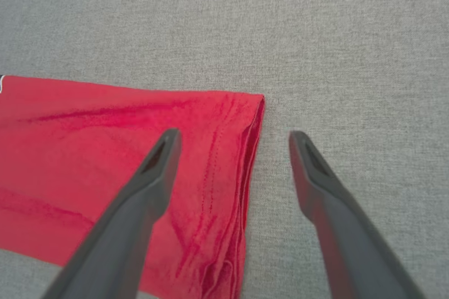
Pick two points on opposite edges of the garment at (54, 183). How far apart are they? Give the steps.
True size ~ 13.3 cm
Edge pixels: (44, 260), (69, 80)
Apparent size = sqrt((69 - 44)**2 + (260 - 80)**2) = 182 px
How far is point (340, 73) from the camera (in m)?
0.167
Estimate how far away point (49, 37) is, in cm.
25.8
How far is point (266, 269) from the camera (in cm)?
14.9
